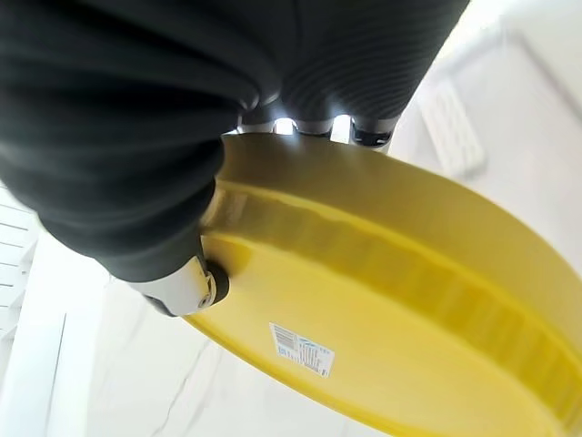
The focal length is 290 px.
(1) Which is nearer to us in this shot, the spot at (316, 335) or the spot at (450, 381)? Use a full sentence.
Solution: Looking at the spot at (316, 335) and the spot at (450, 381), what sits nearer the lens is the spot at (450, 381).
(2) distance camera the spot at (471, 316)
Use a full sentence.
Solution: Measured from the camera, the spot at (471, 316) is 2.8 inches away.
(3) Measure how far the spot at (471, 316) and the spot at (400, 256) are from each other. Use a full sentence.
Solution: Going straight from the spot at (471, 316) to the spot at (400, 256) covers 0.9 inches.
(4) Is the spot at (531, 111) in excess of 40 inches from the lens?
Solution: No.
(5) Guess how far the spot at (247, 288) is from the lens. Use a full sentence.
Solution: In this image, the depth of the spot at (247, 288) is roughly 5.2 inches.
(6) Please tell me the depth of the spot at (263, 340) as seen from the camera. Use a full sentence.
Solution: The spot at (263, 340) has a depth from the camera of 7.4 inches.
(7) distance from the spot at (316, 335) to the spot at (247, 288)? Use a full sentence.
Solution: The straight-line distance between the spot at (316, 335) and the spot at (247, 288) is 1.7 inches.
